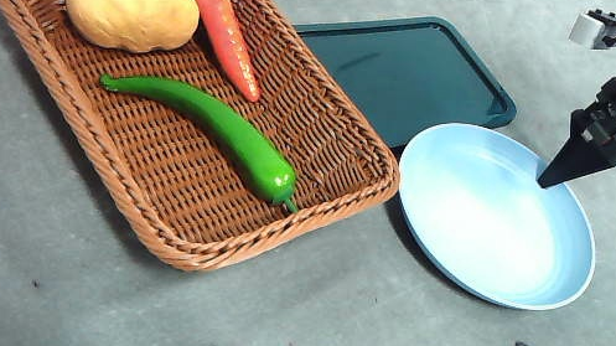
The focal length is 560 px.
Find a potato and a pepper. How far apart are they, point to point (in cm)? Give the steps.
Potato: pixel (132, 5), depth ~ 40.5 cm
Pepper: pixel (215, 128), depth ~ 40.9 cm
Gap across the image ~ 10.5 cm
Depth gap = 40.9 - 40.5 = 0.4 cm
Distance = sqrt(gap across the image**2 + depth gap**2) = sqrt(10.5**2 + 0.4**2) = 10.5 cm
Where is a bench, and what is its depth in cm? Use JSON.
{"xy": [306, 325], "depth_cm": 39.1}
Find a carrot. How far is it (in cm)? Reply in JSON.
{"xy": [218, 15], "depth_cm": 44.8}
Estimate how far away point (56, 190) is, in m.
0.374
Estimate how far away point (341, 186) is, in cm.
43.8
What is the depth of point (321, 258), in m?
0.427
